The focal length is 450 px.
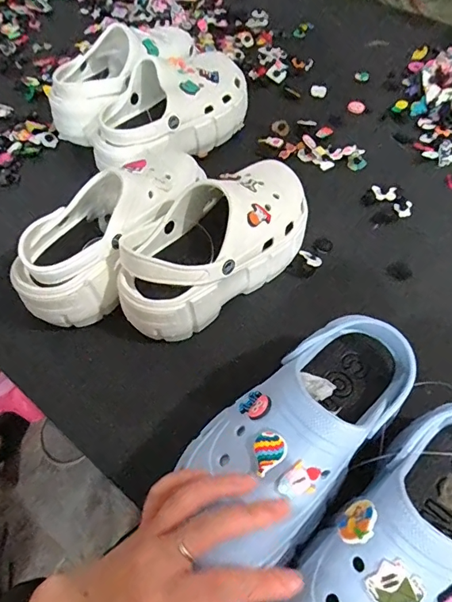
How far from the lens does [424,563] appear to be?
10.33 inches

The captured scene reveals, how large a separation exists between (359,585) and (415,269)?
0.360 m

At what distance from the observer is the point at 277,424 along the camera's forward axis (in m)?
0.311

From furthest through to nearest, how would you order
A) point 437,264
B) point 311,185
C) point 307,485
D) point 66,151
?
point 66,151, point 311,185, point 437,264, point 307,485

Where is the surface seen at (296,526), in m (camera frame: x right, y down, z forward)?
(0.048, 0.153, 0.305)

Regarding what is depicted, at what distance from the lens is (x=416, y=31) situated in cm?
90.0

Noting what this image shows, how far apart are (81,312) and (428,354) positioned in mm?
361

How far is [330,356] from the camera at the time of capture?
0.395 metres

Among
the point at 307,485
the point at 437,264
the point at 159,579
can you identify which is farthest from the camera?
the point at 437,264

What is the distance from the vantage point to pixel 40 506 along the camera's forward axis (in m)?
1.100

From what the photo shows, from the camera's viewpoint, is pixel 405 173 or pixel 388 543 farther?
pixel 405 173

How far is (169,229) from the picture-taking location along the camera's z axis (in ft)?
1.540

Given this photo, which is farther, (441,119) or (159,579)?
(441,119)

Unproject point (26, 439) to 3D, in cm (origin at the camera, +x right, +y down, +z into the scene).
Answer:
(-52.3, 36.3, 117.6)

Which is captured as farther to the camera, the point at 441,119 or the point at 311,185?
the point at 441,119

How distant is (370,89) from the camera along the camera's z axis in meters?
0.745

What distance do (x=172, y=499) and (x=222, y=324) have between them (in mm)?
218

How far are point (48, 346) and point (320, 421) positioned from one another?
0.975ft

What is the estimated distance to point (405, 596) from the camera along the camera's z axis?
25.9 centimetres

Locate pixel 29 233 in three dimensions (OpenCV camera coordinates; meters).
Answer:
(-0.193, -0.066, 0.442)

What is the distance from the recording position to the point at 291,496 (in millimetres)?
293

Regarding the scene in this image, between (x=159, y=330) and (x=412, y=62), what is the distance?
0.686 m

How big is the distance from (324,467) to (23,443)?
1.079 m
